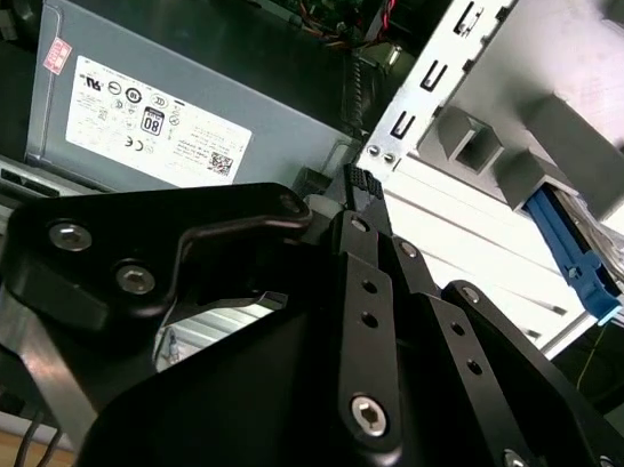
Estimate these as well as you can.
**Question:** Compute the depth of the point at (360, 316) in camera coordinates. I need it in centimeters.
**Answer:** Maybe 8.4 centimeters.

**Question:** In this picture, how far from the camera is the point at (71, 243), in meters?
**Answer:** Around 0.074 meters.

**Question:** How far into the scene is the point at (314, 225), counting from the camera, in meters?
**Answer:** 0.123 meters, roughly.

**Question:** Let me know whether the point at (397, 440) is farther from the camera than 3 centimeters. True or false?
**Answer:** true

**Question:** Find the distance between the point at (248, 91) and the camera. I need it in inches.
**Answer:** Roughly 7.5 inches from the viewpoint.

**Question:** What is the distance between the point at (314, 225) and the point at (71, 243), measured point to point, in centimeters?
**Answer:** The distance is about 6.3 centimeters.

